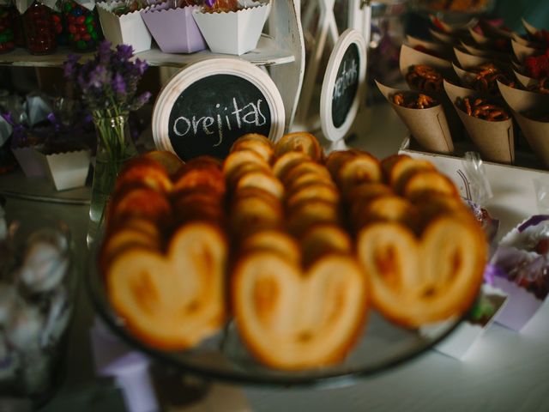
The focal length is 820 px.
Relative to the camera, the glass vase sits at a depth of 33 inches.
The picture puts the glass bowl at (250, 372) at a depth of 23 inches.
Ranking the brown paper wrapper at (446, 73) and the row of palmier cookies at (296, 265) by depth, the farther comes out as the brown paper wrapper.
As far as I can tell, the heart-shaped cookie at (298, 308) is 23 inches from the camera.
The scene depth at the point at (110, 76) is 29 inches.
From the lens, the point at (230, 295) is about 23 inches away.
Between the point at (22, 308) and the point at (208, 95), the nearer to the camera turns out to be the point at (22, 308).
